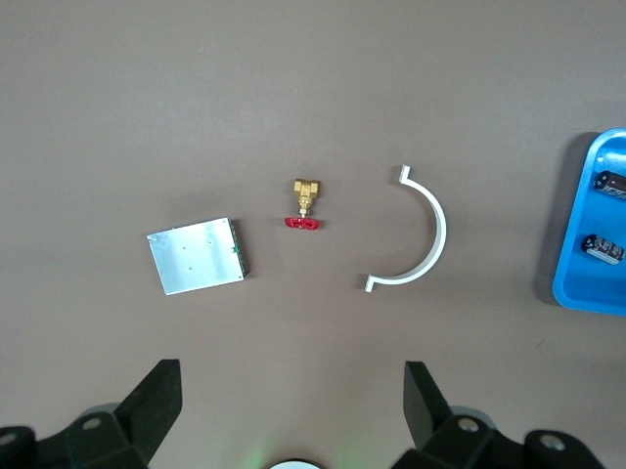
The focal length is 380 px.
Let me check the distance from point x=305, y=261 to point x=201, y=76. (Unit: centimeters)
Answer: 31.8 cm
Which sits in front relative to the camera, point x=325, y=378 or point x=201, y=76?
Answer: point x=201, y=76
What depth does the camera see point x=332, y=385 at, in centimeters?
Answer: 64.6 cm
